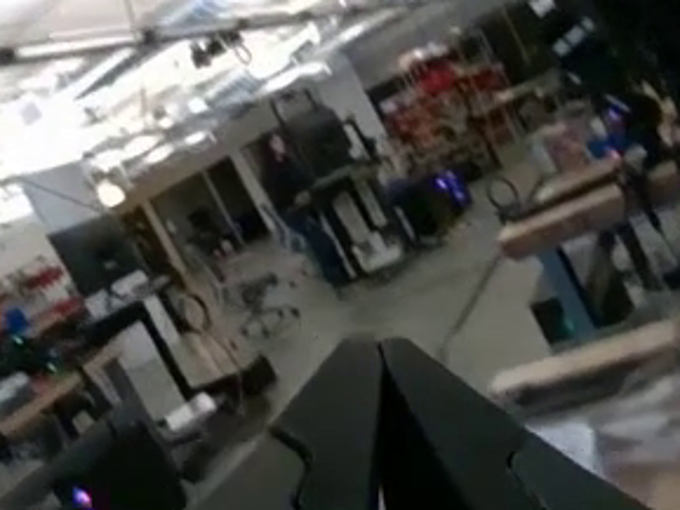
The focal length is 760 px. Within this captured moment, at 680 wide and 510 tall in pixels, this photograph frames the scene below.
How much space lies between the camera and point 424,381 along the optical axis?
0.293 ft

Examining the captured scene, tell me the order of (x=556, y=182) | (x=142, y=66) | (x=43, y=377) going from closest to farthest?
(x=556, y=182)
(x=43, y=377)
(x=142, y=66)

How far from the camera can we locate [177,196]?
18.930 ft

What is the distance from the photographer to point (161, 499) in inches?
150.86

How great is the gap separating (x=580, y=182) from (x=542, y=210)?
15.7cm

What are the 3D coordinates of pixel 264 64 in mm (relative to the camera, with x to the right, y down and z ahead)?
(-594, -1497, 5948)

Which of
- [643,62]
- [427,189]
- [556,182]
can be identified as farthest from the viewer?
[427,189]

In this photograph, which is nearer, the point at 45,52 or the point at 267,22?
the point at 45,52

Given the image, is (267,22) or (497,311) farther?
(267,22)

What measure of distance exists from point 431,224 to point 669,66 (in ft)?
17.91

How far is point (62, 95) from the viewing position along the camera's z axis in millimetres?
5511

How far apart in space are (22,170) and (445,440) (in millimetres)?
5769

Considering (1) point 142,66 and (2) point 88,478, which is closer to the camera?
(2) point 88,478

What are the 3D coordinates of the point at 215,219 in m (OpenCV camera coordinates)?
(-0.959, -0.272, 5.834)

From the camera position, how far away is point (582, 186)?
205.7 centimetres

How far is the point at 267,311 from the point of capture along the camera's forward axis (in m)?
5.85

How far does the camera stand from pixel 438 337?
4382 mm

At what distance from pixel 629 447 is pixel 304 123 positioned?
5473mm

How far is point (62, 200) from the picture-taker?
508.0 cm

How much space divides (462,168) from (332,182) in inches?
41.82

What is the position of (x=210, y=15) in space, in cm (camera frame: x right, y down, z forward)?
(-97.9, -181.3, 569.7)

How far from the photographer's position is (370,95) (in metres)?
6.09

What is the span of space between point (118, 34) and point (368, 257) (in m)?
2.57
